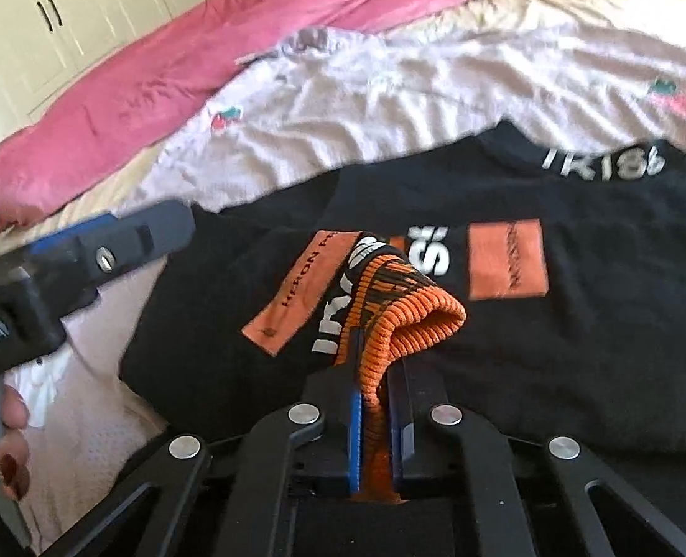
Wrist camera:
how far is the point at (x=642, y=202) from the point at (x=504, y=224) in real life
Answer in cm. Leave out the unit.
9.5
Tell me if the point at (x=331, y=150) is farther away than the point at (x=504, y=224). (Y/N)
Y
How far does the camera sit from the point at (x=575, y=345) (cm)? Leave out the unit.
14.7
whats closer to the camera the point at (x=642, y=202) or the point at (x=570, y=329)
point at (x=570, y=329)
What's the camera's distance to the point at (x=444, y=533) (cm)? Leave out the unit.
11.9
